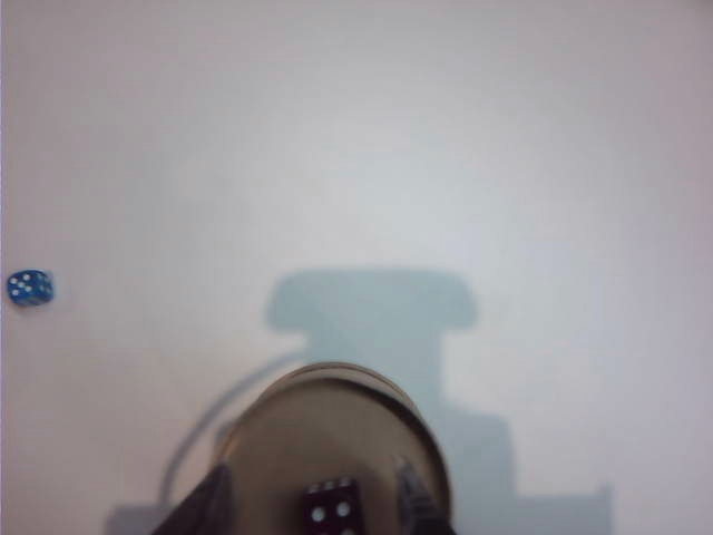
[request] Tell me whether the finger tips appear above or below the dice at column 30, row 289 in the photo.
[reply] Below
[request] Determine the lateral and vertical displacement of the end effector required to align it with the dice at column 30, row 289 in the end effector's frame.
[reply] Left: 125 mm and down: 31 mm
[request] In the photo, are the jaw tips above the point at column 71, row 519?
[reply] Yes
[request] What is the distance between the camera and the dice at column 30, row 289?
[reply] 202 mm
